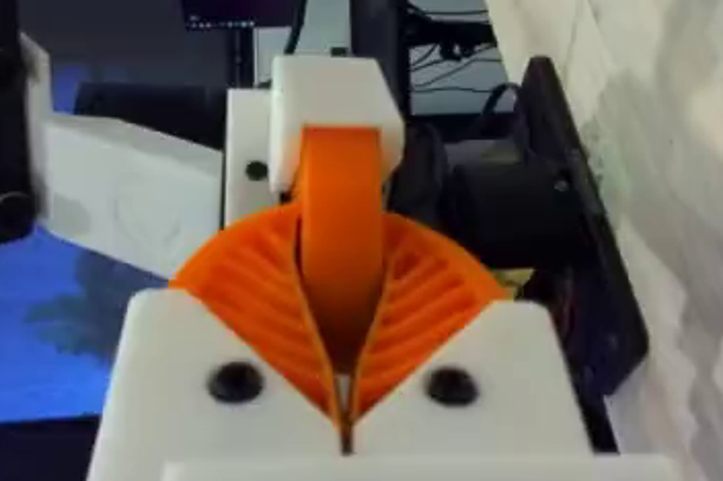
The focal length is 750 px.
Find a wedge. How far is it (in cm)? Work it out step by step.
Pixel: (344, 220)
Edges: (297, 251), (385, 246)
Size in the image = √((385 − 297)² + (251 − 246)²) = 88 px
Physical size ≈ 2.0 cm
Depth = focal length × physical size ÷ size in the image = 750 × 2.0 ÷ 88 = 17.0 cm
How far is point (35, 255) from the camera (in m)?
2.483
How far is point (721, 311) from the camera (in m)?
0.300
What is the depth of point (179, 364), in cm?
14.5
